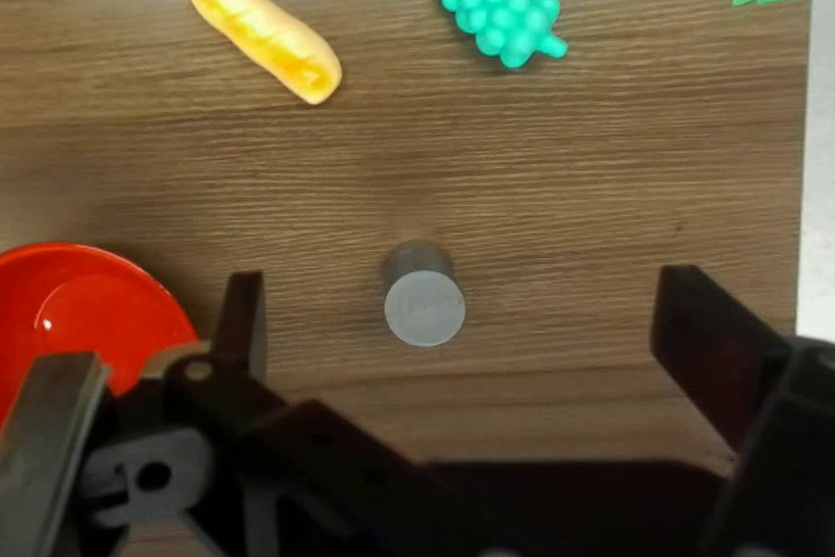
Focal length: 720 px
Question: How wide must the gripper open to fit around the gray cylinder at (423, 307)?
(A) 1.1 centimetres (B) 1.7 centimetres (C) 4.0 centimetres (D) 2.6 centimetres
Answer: (C)

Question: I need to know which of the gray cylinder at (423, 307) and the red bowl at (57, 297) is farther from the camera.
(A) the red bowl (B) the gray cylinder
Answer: (A)

